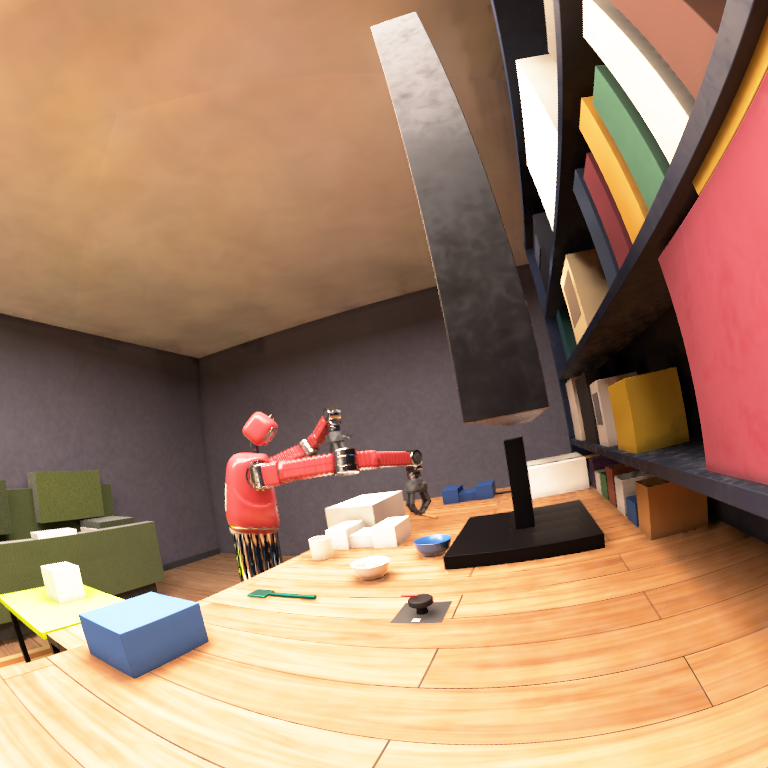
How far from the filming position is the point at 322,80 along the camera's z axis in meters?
1.391

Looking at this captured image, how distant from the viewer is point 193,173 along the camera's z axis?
180.2 centimetres

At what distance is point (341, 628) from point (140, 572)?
9.775 ft

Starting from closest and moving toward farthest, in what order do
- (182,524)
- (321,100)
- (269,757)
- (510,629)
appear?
(269,757) → (510,629) → (321,100) → (182,524)

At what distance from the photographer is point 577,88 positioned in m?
0.595

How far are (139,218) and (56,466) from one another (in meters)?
2.566

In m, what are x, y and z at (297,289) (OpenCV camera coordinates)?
(-0.817, -0.892, 3.611)

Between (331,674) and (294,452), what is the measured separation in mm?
1623

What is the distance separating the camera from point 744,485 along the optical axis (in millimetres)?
328

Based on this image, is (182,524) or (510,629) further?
(182,524)

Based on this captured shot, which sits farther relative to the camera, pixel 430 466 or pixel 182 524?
pixel 182 524

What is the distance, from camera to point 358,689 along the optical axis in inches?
17.91

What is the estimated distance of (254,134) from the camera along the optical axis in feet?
5.391

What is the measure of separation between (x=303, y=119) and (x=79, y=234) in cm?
168.5

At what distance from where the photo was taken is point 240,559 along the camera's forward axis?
152.6 cm

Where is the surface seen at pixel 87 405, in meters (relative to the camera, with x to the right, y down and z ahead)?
(-3.094, 0.224, 3.328)

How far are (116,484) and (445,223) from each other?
171.29 inches

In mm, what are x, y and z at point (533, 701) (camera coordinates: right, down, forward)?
(184, 392, 354)

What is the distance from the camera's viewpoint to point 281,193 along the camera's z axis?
7.144ft

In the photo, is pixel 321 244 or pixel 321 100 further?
pixel 321 244

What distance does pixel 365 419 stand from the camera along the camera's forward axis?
4160 millimetres

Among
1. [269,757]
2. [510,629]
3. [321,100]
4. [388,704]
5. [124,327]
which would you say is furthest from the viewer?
[124,327]

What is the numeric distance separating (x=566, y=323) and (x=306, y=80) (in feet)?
5.840
